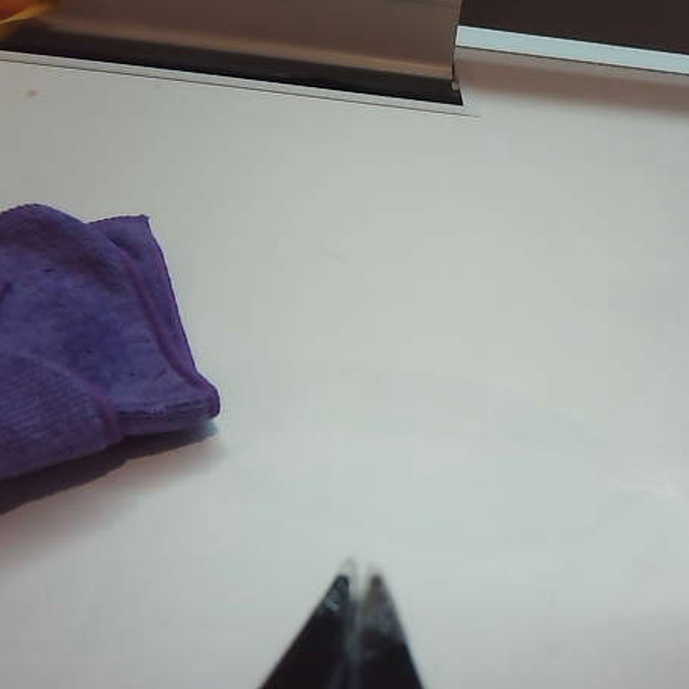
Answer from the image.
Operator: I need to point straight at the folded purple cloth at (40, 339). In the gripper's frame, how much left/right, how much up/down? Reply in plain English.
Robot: Move 14.1 centimeters left and 5.6 centimeters down.
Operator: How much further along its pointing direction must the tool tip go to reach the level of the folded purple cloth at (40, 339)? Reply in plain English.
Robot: Roughly 16.7 centimeters.
